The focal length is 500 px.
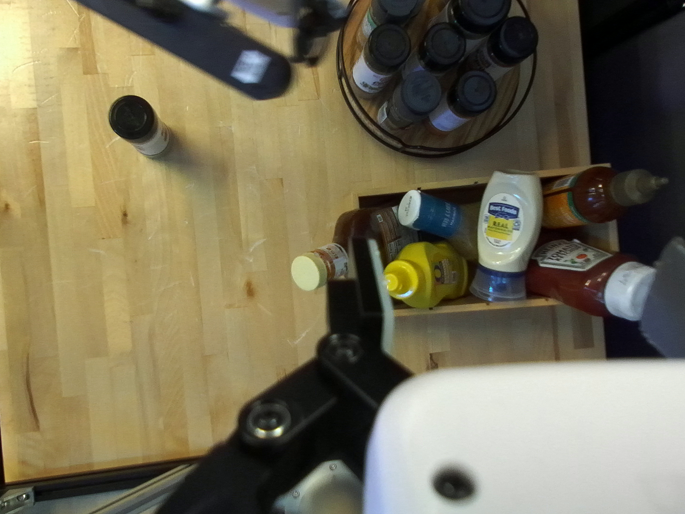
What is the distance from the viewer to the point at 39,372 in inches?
22.61

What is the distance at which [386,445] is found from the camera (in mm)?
83

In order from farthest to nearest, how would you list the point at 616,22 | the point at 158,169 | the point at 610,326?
the point at 616,22
the point at 610,326
the point at 158,169

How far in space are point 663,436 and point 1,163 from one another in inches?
26.60

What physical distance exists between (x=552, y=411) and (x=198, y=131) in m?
0.586

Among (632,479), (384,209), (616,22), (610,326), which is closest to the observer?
(632,479)

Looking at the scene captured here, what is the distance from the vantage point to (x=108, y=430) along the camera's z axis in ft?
1.931

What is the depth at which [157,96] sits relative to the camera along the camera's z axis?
0.592 metres

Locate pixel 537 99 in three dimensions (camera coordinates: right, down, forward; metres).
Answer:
(0.256, -0.208, 0.671)

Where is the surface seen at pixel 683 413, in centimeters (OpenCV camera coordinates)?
(5.3, 2.5, 8.2)

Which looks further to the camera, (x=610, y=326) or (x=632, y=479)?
(x=610, y=326)

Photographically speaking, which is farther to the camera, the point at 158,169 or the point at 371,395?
the point at 158,169

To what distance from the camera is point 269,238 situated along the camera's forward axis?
0.616 meters

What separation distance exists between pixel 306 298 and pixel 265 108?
9.53 inches

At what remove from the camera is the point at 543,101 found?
67.2 cm

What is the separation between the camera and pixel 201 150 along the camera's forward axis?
0.601 metres

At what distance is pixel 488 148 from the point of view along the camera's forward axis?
66.1cm

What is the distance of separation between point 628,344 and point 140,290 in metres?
0.662

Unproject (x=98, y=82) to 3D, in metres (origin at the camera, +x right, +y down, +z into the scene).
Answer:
(-0.294, -0.210, 0.580)

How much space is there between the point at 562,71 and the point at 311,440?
70.1 centimetres

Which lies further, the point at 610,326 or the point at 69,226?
the point at 610,326

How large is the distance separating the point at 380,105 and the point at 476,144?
0.128 meters

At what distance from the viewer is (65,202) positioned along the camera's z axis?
576mm
